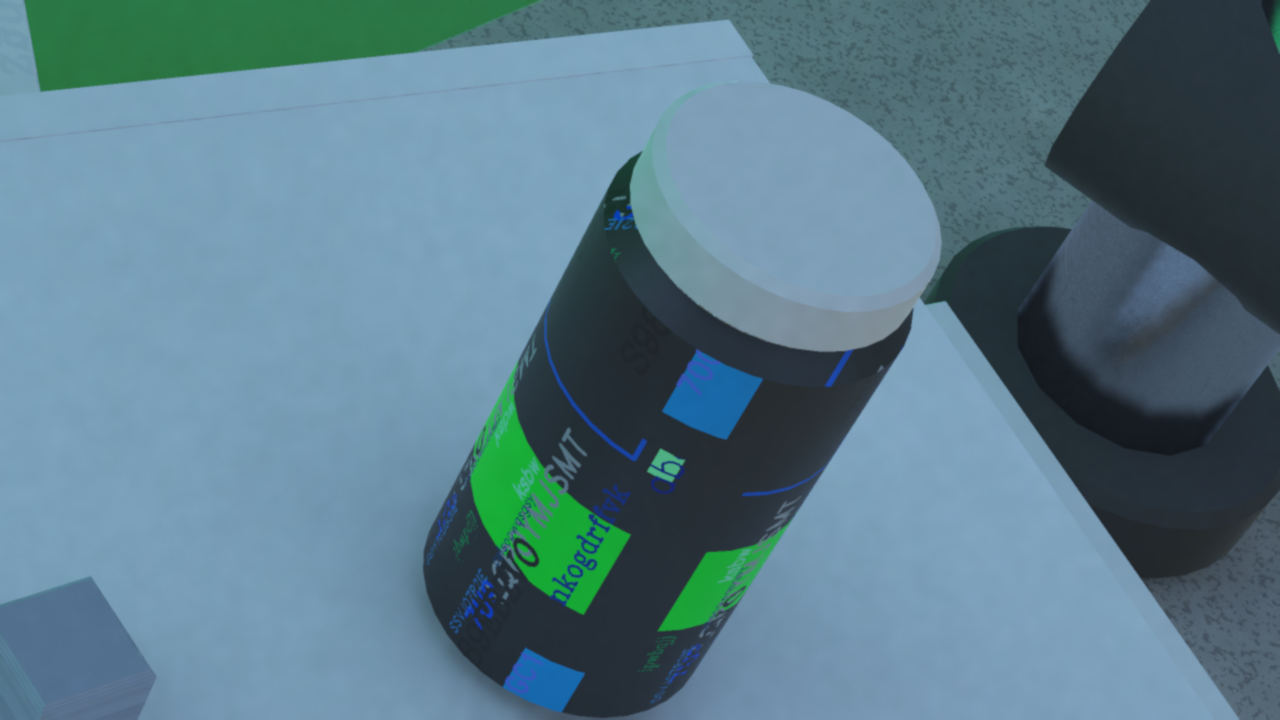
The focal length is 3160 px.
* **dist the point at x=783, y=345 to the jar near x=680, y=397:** 2 cm
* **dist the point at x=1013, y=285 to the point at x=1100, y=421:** 7 cm
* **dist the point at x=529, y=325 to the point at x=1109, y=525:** 37 cm
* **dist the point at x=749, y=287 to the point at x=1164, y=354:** 49 cm
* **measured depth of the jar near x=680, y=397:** 58 cm
